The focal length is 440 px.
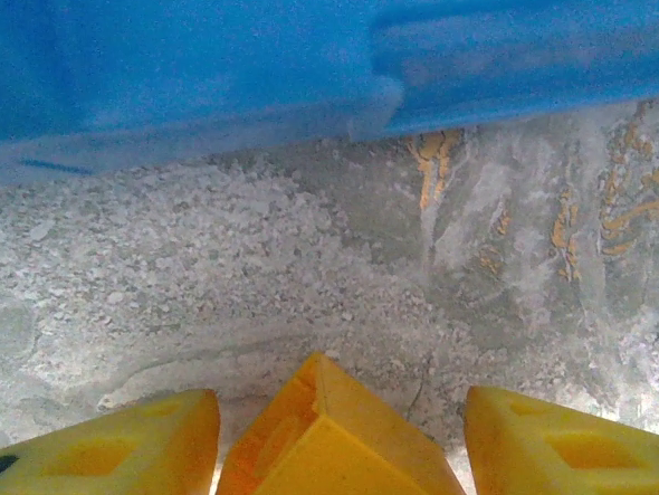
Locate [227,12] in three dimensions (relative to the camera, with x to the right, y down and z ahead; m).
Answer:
(-0.009, -0.020, 0.037)

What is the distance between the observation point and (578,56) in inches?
2.00

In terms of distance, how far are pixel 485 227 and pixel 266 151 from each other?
51 mm

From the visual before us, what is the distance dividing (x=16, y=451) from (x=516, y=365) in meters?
0.098

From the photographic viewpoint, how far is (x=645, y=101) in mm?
98

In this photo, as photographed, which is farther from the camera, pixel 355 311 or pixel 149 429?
pixel 355 311

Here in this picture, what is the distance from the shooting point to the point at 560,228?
99 millimetres

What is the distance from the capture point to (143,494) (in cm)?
6.1

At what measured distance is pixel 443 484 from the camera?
0.080 m

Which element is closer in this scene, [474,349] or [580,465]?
[580,465]

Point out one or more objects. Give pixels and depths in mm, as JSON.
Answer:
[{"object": "yellow-orange lego", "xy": [328, 459], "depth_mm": 68}]

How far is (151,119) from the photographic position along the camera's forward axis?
0.039 meters

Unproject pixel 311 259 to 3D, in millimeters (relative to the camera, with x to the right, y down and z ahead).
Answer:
(-4, 3, 96)

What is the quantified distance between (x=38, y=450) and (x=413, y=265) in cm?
7.5

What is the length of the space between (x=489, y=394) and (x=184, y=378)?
0.210 feet

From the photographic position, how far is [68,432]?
0.071 metres

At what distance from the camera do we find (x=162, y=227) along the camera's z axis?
0.094 m
